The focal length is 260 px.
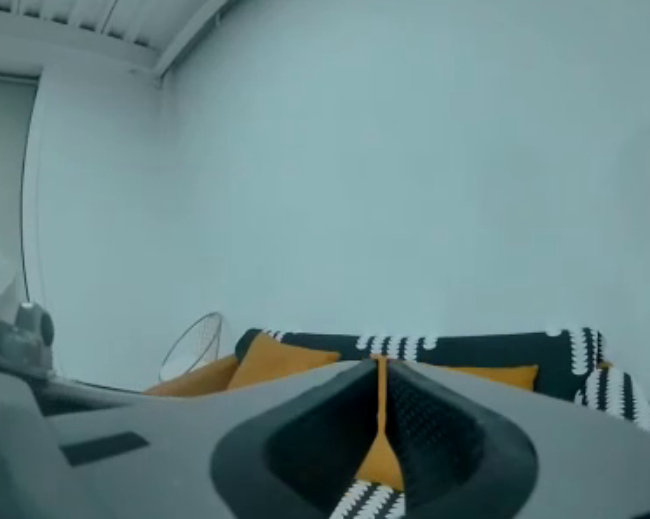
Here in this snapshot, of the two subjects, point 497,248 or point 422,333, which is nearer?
point 497,248

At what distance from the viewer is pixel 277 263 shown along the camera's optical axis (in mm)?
1243

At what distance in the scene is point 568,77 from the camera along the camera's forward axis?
44.3 centimetres

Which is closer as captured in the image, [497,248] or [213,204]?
[497,248]

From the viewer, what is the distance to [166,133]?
1.868 meters

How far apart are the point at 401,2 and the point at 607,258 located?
115.4 centimetres

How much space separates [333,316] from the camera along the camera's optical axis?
3.564 feet

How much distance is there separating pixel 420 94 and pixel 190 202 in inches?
60.62

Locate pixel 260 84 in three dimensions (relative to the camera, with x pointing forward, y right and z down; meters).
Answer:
(1.203, -0.366, -0.872)

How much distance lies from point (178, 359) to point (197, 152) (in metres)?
1.306

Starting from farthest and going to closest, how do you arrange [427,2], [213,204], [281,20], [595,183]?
[213,204] > [281,20] > [427,2] > [595,183]

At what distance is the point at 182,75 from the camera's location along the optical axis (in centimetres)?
173.8

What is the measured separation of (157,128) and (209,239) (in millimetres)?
1110

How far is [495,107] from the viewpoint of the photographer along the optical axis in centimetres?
60.1

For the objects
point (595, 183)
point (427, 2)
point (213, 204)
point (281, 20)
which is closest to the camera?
point (595, 183)

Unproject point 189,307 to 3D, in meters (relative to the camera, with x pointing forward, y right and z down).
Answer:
(1.826, -0.947, 0.337)

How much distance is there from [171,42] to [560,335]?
9.025 ft

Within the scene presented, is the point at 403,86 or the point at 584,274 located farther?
the point at 403,86

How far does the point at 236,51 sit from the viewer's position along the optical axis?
1.322 m

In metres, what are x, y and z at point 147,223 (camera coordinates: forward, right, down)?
(1.746, -1.242, -0.219)

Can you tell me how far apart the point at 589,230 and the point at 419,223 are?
521 millimetres

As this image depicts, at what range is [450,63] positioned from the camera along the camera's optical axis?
0.659 m

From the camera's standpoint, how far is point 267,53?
1.161 metres
